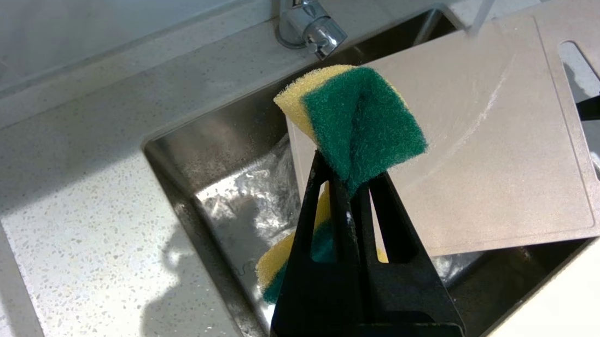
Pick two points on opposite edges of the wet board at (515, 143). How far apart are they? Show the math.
Physical span: about 23.8 cm
Endpoints: (480, 30), (546, 242)
Span in pixels = sqrt((546 - 480)^2 + (242 - 30)^2) = 222 px
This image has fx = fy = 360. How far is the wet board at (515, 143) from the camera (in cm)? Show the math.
Distance = focal length * physical span / span in pixels = 360 * 23.8 / 222 = 38.6 cm
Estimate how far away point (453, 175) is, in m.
0.389
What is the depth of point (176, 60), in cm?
48.6
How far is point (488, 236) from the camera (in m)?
0.361
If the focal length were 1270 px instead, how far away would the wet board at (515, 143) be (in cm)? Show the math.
Distance = focal length * physical span / span in pixels = 1270 * 23.8 / 222 = 136.2 cm
